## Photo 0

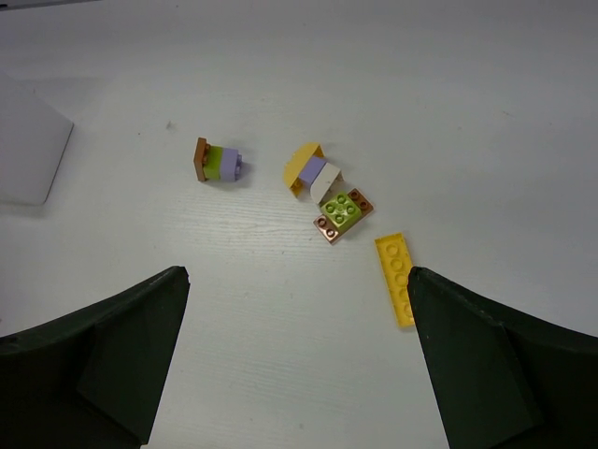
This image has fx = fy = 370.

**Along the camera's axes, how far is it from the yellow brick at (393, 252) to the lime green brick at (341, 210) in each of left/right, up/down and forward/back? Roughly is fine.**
55 millimeters left / 45 millimeters up / 4 millimeters forward

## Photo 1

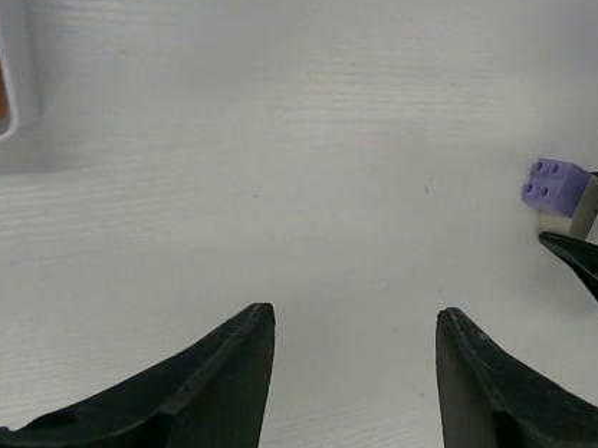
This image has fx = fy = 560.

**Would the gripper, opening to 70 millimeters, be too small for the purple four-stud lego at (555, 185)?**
no

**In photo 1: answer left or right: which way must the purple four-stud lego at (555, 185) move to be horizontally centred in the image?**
left

